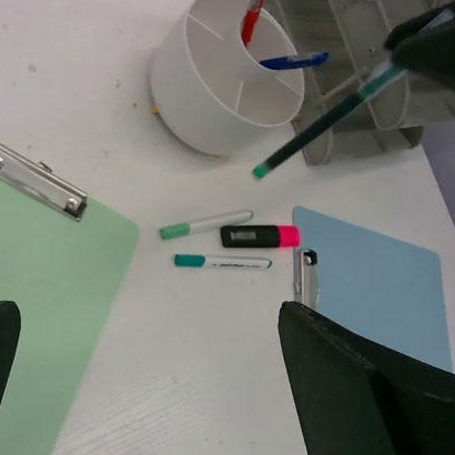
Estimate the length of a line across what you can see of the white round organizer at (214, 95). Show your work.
True span ≈ 14.3 cm
Edge pixels: (158, 110), (285, 34)
Span in pixels = √((285 − 158)² + (110 − 34)²) = 148 px
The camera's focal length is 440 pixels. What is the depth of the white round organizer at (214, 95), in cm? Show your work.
Depth = focal length × true span ÷ span in pixels = 440 × 14.3 ÷ 148 = 42.5 cm
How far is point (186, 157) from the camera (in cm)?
47.9
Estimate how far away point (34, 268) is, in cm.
37.2
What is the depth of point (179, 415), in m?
0.407
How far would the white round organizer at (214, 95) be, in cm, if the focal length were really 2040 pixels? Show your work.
Depth = focal length × true span ÷ span in pixels = 2040 × 14.3 ÷ 148 = 197.1 cm
